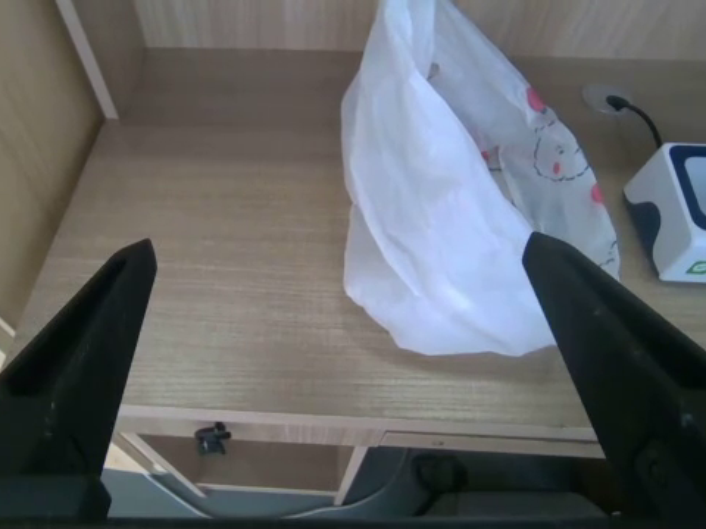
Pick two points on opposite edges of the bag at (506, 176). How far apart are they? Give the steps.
Real size ~ 22.3 cm
Edges: (345, 179), (593, 175)
Size in pixels = sqrt((593 - 345)**2 + (179 - 175)**2) = 248 px
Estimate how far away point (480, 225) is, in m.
0.332
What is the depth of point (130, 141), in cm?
52.5
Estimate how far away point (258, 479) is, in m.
0.892
